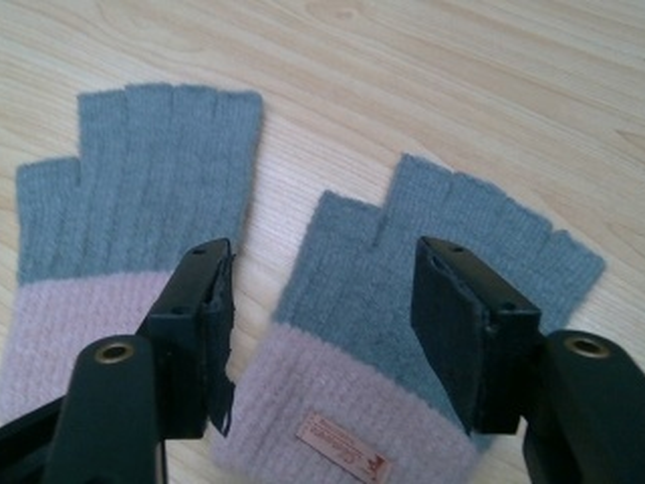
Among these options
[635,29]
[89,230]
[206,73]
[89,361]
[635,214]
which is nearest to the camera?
[89,361]

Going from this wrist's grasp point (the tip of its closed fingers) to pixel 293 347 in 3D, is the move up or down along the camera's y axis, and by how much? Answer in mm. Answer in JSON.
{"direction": "down", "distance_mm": 35}

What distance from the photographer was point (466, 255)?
0.308ft

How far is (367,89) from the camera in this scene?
23.1 centimetres

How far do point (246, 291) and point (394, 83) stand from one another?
13.5 centimetres

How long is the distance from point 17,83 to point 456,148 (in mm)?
232

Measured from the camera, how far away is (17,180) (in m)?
0.197

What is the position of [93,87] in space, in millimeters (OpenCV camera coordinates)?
(-122, -82, 223)

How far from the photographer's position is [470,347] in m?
0.077

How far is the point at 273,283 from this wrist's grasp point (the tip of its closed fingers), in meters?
0.075

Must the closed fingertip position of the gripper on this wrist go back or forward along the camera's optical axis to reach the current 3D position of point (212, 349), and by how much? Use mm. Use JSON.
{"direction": "back", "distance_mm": 40}

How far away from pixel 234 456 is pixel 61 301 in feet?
0.313

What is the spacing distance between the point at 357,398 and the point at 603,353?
0.368ft

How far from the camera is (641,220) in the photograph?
8.23 inches

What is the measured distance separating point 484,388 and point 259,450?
11.0 cm

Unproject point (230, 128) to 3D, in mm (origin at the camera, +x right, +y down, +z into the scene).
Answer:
(-46, -57, 215)

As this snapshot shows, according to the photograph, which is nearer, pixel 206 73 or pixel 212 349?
pixel 212 349

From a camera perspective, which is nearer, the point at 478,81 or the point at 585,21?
the point at 478,81

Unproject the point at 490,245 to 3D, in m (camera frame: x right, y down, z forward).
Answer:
(0.072, 0.001, 0.196)

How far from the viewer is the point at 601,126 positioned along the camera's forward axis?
0.228 meters

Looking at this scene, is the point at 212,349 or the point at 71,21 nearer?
the point at 212,349

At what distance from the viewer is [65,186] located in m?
0.197

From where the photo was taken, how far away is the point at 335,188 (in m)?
0.205

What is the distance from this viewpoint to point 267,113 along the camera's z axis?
0.221m

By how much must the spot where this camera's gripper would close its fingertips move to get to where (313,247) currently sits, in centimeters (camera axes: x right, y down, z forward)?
(-0.4, -0.4, 7.9)

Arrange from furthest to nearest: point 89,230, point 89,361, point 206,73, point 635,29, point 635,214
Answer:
1. point 635,29
2. point 206,73
3. point 635,214
4. point 89,230
5. point 89,361

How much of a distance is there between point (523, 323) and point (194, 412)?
0.054m
